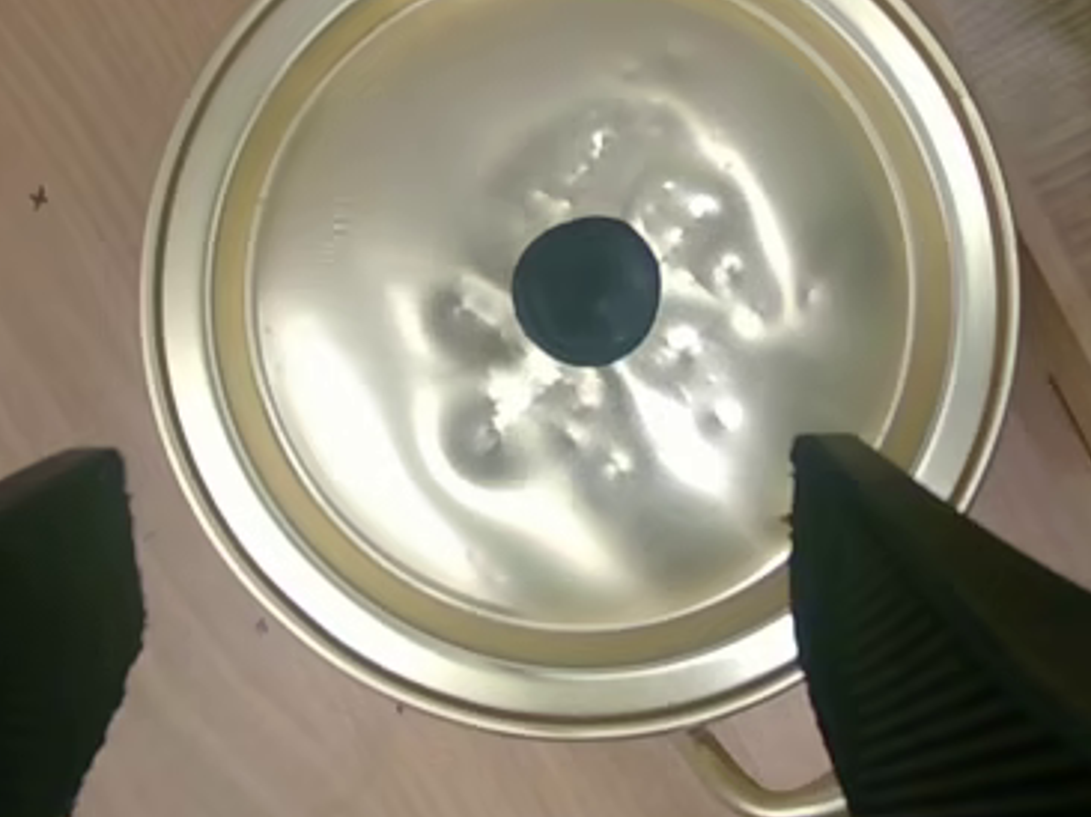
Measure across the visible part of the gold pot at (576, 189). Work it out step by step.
Physical size ~ 17.0 cm
Edges: (170, 152), (990, 445)
Size in the image = sqrt((990 - 170)**2 + (445 - 152)**2) = 871 px
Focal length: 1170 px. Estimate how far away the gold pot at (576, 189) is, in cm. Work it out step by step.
Distance = focal length * physical size / size in the image = 1170 * 17.0 / 871 = 22.8 cm
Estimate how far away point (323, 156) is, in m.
0.231
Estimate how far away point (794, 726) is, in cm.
29.4
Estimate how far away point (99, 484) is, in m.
0.114
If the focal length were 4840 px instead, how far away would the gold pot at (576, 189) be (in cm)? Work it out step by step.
Distance = focal length * physical size / size in the image = 4840 * 17.0 / 871 = 94.5 cm
